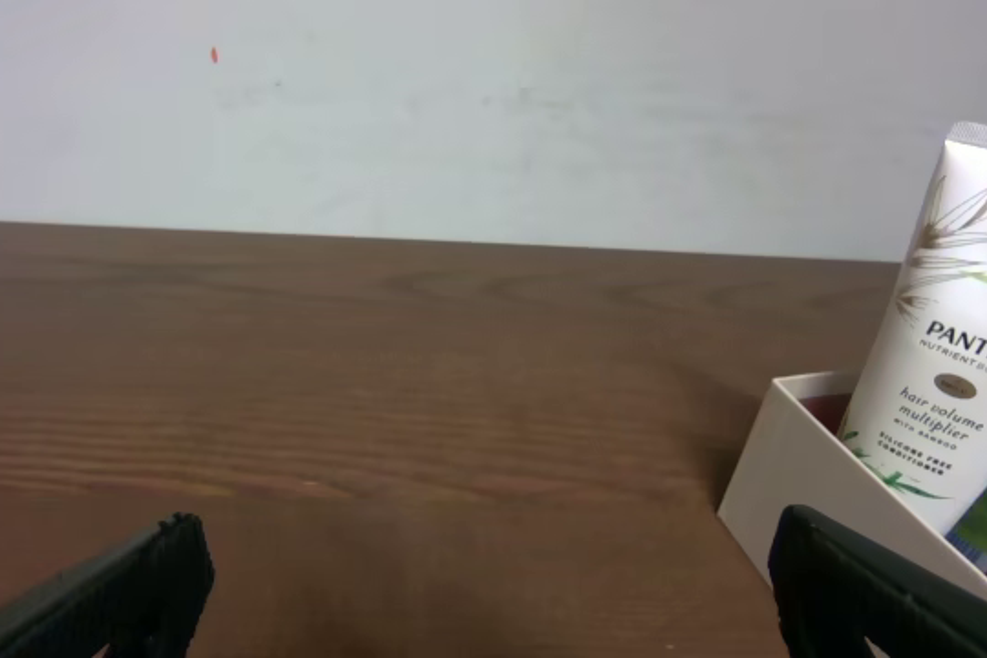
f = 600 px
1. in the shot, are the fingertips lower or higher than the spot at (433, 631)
The fingertips are higher in the shot.
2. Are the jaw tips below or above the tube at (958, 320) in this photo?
The jaw tips appear below the tube at (958, 320) in the photo.
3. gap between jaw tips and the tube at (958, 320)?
About 8.4 inches straight-line.
